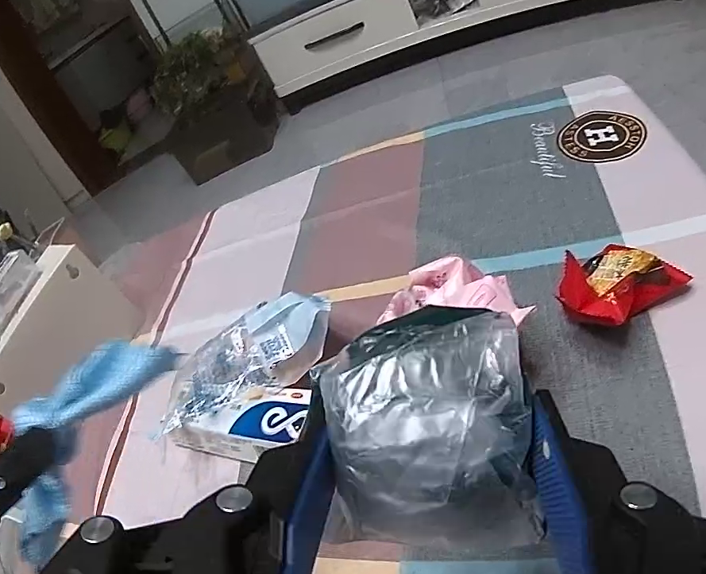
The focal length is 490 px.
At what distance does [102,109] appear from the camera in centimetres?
302.4

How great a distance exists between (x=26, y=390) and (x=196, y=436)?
21.8 cm

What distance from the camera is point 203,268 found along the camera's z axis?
1.702 ft

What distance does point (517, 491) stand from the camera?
0.323ft

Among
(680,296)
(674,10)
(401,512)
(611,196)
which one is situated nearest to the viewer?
(401,512)

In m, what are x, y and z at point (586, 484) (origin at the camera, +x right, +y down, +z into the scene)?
(0.040, 0.036, 0.075)

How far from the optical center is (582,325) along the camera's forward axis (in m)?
0.273

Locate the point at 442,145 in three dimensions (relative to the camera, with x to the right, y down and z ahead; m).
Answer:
(0.087, -0.142, 0.471)

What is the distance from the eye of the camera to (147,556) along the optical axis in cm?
7.1

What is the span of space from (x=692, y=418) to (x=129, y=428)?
0.435 metres

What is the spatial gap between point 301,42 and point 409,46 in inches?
15.96

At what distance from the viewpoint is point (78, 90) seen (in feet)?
9.213

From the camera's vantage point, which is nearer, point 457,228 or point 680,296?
point 680,296

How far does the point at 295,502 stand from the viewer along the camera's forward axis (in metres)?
0.080

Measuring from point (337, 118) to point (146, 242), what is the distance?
3.928ft

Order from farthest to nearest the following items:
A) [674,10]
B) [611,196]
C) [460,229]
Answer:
1. [674,10]
2. [460,229]
3. [611,196]

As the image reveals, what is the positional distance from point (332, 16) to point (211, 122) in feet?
1.912

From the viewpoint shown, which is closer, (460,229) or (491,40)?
(460,229)

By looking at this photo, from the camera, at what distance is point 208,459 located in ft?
1.112

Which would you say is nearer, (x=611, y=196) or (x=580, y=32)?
(x=611, y=196)

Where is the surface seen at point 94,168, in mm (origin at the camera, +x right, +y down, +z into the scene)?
(-1633, -710, 2683)

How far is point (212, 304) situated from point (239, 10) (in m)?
1.689

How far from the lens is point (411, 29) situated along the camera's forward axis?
5.290 ft
